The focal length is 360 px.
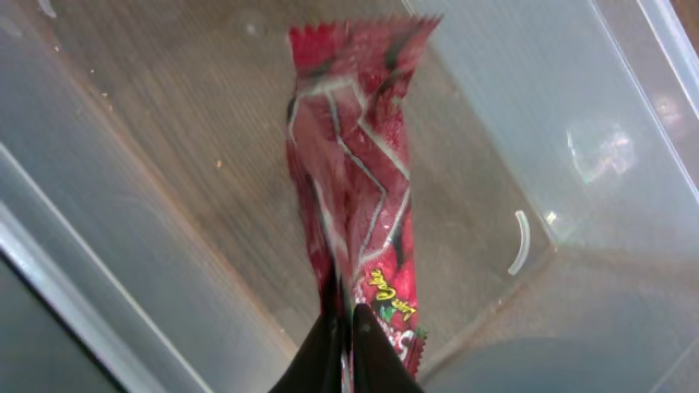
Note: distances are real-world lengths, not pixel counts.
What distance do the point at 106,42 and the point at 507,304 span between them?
10.04 inches

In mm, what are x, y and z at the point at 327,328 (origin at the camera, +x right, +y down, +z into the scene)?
(-5, 29, 78)

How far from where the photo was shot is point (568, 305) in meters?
0.225

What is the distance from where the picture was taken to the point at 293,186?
0.185m

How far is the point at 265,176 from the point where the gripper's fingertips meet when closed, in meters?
0.106

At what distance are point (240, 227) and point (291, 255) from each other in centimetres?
2.9

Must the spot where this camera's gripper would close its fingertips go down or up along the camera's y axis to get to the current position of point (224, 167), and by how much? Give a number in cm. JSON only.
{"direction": "up", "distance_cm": 4.9}

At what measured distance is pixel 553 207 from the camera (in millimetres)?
220

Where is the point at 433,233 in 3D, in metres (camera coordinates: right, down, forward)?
(0.047, 0.020, 0.203)

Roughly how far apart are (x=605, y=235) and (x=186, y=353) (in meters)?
0.260

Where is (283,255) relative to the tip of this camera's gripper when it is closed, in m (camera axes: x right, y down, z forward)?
(-0.034, -0.003, 0.088)

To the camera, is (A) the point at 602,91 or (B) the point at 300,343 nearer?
(B) the point at 300,343

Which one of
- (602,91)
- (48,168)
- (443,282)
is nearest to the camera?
(48,168)

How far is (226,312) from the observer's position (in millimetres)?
176

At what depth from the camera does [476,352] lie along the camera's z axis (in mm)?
209

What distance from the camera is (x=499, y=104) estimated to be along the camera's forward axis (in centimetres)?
21.1

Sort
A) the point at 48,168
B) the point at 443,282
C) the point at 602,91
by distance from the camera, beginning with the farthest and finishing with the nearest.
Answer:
1. the point at 602,91
2. the point at 443,282
3. the point at 48,168

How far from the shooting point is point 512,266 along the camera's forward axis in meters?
0.214

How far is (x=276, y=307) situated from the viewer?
18.2 centimetres

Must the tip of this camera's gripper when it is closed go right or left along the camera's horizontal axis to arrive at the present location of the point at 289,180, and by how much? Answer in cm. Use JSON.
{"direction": "left", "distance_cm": 3.0}

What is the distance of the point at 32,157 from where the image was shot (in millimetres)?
158

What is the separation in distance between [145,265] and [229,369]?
0.066 m

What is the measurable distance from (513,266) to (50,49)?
0.264 metres

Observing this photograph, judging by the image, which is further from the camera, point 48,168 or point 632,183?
point 632,183

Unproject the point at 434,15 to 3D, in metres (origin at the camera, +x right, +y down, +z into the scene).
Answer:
(0.047, -0.103, 0.200)

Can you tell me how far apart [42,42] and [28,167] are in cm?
5.7

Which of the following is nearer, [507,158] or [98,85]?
[98,85]
